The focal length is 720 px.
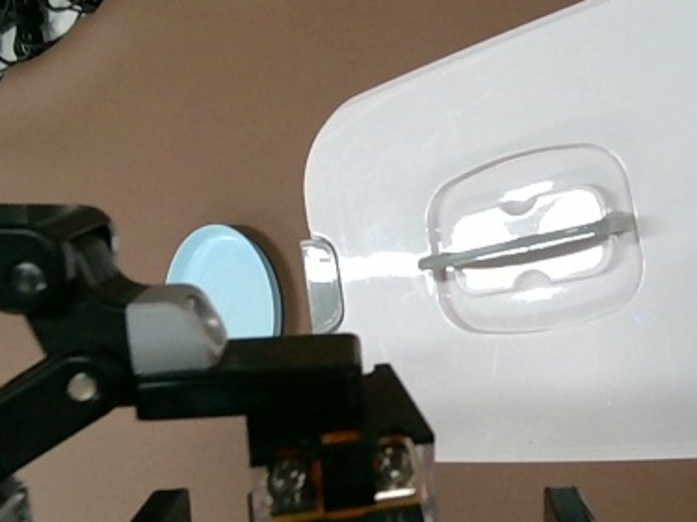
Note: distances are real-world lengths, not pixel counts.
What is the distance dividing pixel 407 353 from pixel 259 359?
1.047 ft

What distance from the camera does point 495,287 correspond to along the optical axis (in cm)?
39.6

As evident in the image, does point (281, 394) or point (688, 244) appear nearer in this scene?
point (281, 394)

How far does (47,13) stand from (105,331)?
1021 mm

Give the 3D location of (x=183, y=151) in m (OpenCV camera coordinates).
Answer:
(-0.184, -0.123, 0.822)

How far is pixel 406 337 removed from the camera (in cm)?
43.5

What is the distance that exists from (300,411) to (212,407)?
0.014 meters

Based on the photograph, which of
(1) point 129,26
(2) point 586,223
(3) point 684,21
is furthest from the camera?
(1) point 129,26

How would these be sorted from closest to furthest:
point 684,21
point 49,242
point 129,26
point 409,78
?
point 49,242, point 684,21, point 409,78, point 129,26

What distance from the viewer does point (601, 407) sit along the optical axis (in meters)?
0.356

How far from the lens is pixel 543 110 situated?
0.373 metres

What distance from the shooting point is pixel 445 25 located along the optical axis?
59.2cm

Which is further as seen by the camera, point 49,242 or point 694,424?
point 694,424

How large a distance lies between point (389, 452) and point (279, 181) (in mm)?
619

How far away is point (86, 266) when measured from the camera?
0.117 metres

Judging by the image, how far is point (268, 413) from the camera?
118 millimetres

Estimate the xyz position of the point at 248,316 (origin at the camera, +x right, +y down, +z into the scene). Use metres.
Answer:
(-0.099, 0.055, 0.729)

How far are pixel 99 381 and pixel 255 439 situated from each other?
0.085 feet

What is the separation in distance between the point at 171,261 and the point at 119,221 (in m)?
0.134

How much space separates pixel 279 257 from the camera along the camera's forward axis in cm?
72.2

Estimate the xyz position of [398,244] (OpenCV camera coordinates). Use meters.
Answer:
(0.031, -0.010, 0.438)

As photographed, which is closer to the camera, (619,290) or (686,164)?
(686,164)

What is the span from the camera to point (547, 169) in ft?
1.229
